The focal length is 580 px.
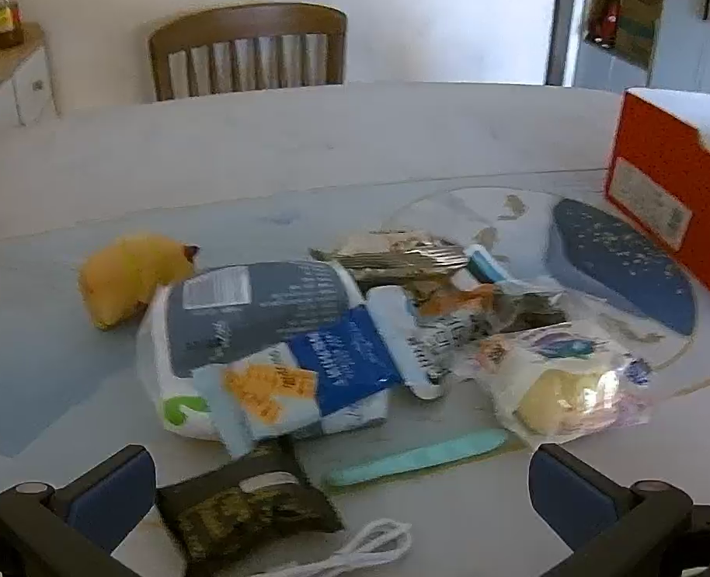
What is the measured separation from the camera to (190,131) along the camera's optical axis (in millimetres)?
612

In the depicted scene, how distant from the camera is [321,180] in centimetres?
51.4

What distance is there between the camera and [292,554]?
0.231m

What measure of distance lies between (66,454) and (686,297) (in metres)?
0.427

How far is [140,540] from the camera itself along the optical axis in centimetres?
22.9

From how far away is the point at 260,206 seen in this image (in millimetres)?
475

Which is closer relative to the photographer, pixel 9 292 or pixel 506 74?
pixel 9 292

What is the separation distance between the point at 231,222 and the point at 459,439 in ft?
0.852

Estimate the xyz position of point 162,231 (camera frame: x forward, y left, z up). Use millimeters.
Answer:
(443, 152, 46)

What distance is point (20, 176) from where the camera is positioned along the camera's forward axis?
1.737 ft

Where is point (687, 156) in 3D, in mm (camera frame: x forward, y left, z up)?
(400, -264, 107)

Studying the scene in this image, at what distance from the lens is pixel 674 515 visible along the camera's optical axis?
0.079 meters

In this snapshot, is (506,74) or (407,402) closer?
(407,402)

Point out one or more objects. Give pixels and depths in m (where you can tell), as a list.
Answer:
- yellow snack (563, 389): 0.264 m
- white cable (330, 564)
- teal stick (415, 455): 0.273 m
- yellow plush toy (132, 276): 0.324 m
- dark sachet (245, 513): 0.222 m

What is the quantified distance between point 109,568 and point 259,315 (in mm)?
216

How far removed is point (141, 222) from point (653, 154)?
1.416 feet

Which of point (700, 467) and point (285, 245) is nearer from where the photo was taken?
point (700, 467)

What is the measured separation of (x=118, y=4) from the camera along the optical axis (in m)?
1.117
